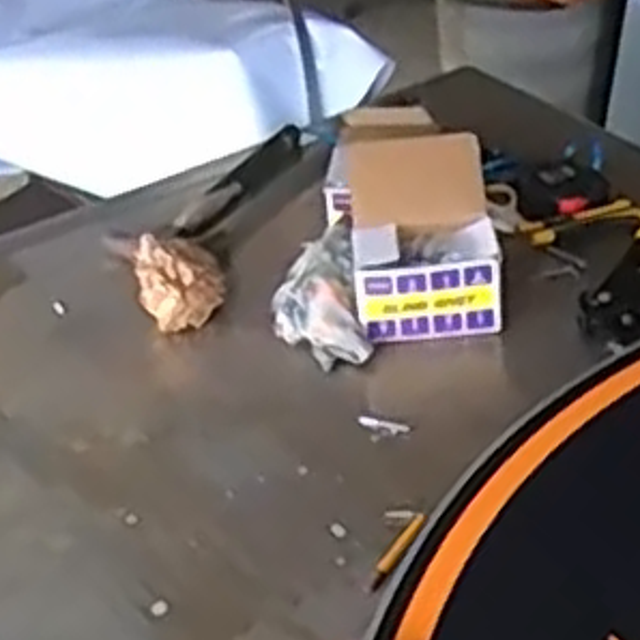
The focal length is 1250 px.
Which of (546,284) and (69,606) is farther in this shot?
(546,284)

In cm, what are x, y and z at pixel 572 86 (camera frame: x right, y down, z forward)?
(56.5, -52.2, 274.9)

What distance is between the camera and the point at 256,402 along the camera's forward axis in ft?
3.733

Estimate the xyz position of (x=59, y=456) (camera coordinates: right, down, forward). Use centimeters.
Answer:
(-22.0, 11.5, 109.2)

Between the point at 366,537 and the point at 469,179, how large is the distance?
1.289 ft

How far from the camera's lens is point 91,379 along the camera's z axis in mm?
1186

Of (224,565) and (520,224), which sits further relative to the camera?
(520,224)

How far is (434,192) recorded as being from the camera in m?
1.202

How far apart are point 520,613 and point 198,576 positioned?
1.049ft

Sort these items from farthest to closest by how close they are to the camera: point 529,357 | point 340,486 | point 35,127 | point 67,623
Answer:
point 35,127, point 529,357, point 340,486, point 67,623

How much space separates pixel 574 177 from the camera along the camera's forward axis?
4.291 feet

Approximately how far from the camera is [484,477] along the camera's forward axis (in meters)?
0.775

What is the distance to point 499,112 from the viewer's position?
1.513m

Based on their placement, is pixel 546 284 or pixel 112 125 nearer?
pixel 546 284

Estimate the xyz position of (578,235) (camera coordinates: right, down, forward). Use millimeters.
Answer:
(264, -86, 1261)

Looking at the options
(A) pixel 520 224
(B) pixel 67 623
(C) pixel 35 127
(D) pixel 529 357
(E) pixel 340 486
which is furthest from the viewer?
(C) pixel 35 127

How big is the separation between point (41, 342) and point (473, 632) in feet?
2.182

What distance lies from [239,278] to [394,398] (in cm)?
24.1

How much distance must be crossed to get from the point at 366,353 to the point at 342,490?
0.168 metres

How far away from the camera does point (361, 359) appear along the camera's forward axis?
114.4 centimetres

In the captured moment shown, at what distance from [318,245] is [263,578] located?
39.7 centimetres

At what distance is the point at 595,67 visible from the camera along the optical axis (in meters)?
2.705

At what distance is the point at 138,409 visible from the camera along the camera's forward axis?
114.3cm
